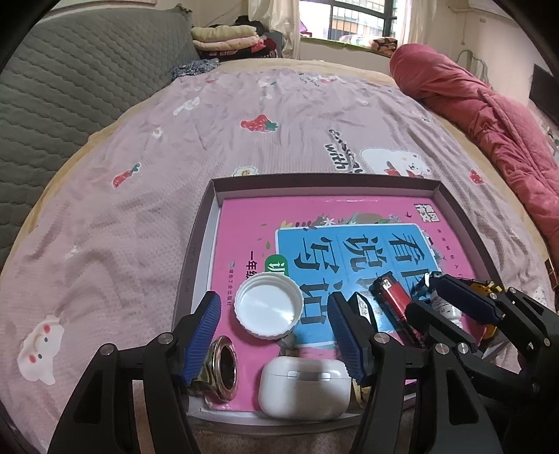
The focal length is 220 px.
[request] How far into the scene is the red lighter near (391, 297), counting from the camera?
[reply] 15.3 centimetres
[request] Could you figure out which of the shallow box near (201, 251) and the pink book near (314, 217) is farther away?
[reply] the pink book
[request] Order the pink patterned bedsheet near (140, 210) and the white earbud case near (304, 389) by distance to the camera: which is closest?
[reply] the white earbud case
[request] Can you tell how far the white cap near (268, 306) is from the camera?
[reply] 15.3 centimetres
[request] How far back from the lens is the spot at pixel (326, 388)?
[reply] 10.8 centimetres
